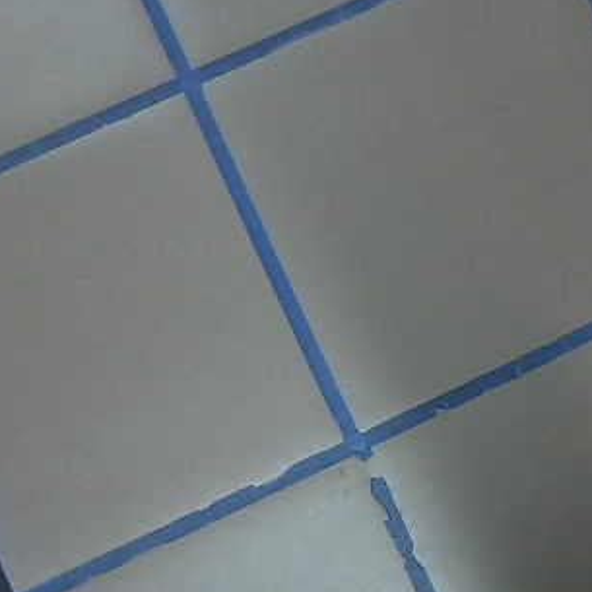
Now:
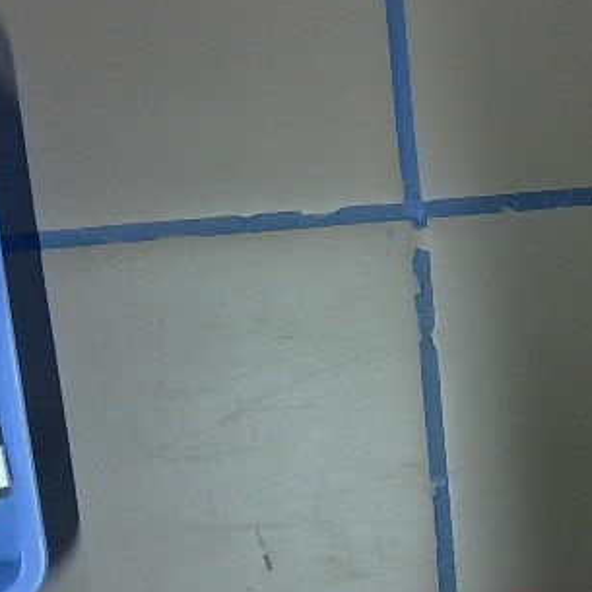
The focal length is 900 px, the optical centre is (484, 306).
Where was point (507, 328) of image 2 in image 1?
[480, 520]
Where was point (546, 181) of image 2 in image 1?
[465, 373]
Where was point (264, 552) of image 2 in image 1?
out of view
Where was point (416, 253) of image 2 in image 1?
[371, 483]
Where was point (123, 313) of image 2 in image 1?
out of view
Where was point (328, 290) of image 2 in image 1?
[303, 547]
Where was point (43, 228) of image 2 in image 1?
[19, 590]
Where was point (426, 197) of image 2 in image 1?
[362, 428]
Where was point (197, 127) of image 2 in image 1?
[133, 443]
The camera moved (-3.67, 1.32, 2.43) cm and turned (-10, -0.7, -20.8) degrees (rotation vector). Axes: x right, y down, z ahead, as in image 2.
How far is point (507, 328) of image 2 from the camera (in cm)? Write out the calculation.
In image 1: (480, 520)
Lens distortion: small
Corrected for the turn = (480, 520) rotated by (10, 0.7, 20.8) degrees = (445, 349)
Parallax in x = 445 - 507 = -62 px
Pixels from centre = 445 - 484 = -39 px
Depth = (focal length * move right - pixels from centre * move ahead) / parallax = (900 * (-3.67) - (-39) * 2.43) / (-62) = (-3303 - (-94.77)) / (-62) = -3208.23 / (-62) = 51.7 cm
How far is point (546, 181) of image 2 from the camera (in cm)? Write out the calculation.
In image 1: (465, 373)
Lens distortion: small
Corrected for the turn = (465, 373) rotated by (10, 0.7, 20.8) degrees = (481, 210)
Parallax in x = 481 - 546 = -65 px
Pixels from centre = 481 - 484 = -3 px
Depth = (focal length * move right - pixels from centre * move ahead) / parallax = (900 * (-3.67) - (-3) * 2.43) / (-65) = (-3303 - (-7.29)) / (-65) = -3295.71 / (-65) = 50.7 cm
